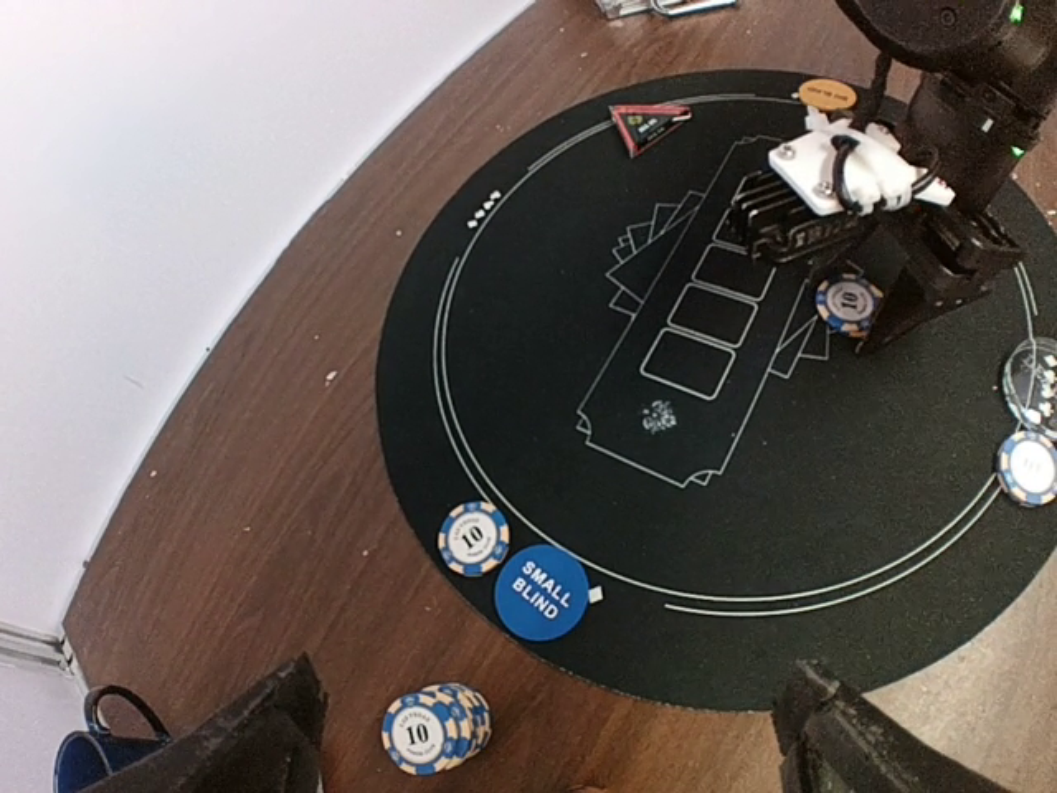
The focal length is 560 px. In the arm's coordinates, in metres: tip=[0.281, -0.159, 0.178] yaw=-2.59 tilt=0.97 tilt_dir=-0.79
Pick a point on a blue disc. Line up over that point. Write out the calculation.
Blue disc: pixel (540, 587)
Going straight down, the gripper lands at: (662, 696)
Error right in the picture ≈ -0.058 m
Error up in the picture ≈ 0.057 m
Picture right, in the arm's axes = (cos(yaw), sin(yaw)) = (cos(-2.59), sin(-2.59)) = (-0.852, -0.524)
Picture up, in the arm's axes = (-sin(yaw), cos(yaw)) = (0.524, -0.852)
Move = error right × picture right + error up × picture up = -0.058 × (-0.852, -0.524) + 0.057 × (0.524, -0.852) = (0.079, -0.018) m
Goal = tip + move = (0.281, -0.159) + (0.079, -0.018) = (0.360, -0.177) m
Distance to move = √(0.079² + (-0.018)²) = 0.081 m
Lined up before moving (within 0.02 m)? 0.081 ≥ 0.02, so no
